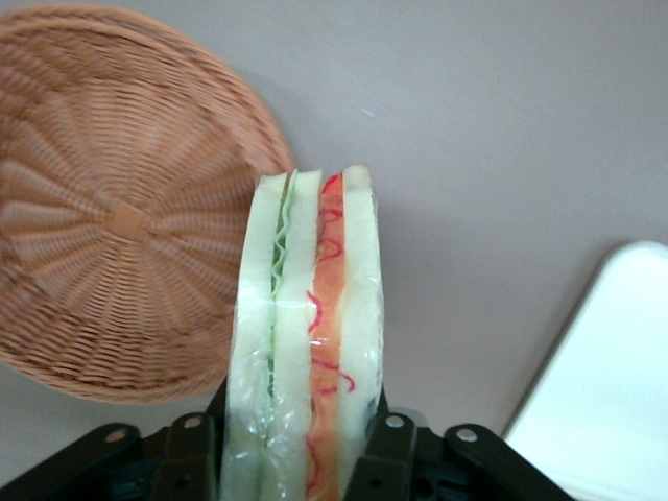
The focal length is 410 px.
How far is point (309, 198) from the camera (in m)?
0.153
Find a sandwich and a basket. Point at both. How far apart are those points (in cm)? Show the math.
Sandwich: at (305, 376), depth ≈ 12.0 cm
Basket: at (138, 145), depth ≈ 31.4 cm
Offset across the image ≈ 19.0 cm
Depth offset = 31.4 - 12.0 = 19.4 cm
Straight-line distance = √(offset across the image² + depth offset²) = √(19.0² + 19.4²) = 27.2 cm
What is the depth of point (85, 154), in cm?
31.7
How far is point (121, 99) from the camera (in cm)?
30.6
